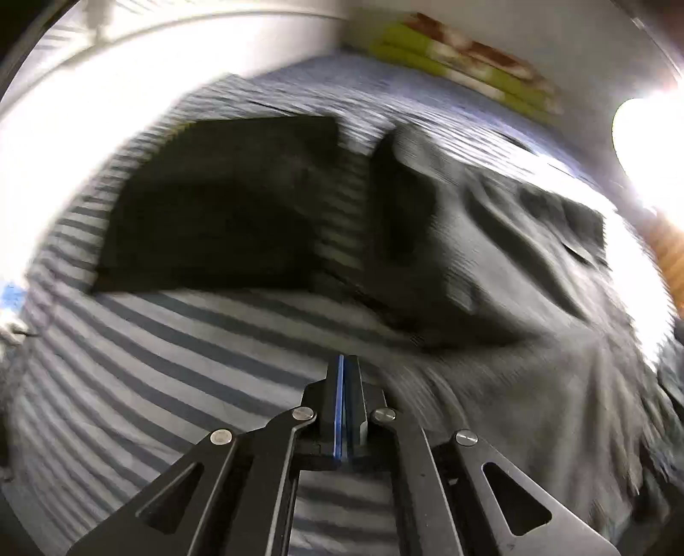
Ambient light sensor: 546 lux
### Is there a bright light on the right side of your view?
Yes, there is.

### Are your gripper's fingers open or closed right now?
My gripper is closed, or very nearly so.

### farther from camera: pixel (x=186, y=380) or pixel (x=549, y=294)?
pixel (x=549, y=294)

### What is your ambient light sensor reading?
My ambient light sensor reads 546 lux.

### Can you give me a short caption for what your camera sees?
Dark fabrics lying on a striped bed cover

### Ranking pixel (x=204, y=230) and pixel (x=328, y=393) by distance from the camera, which comes out farther?
pixel (x=204, y=230)

### In this picture, how far from the camera is the spot located at (x=513, y=278) (cm)? Leave out the unit.
16.5

